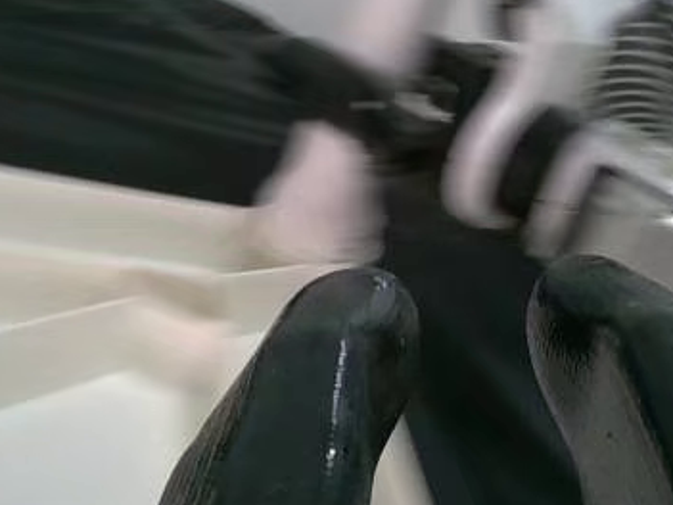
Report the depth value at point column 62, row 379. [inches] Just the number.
11.0
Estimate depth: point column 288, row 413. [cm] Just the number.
6.6
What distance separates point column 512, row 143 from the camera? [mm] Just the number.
292
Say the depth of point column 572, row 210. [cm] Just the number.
28.2
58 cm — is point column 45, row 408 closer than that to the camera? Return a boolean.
True
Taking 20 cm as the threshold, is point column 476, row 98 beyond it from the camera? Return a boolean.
True
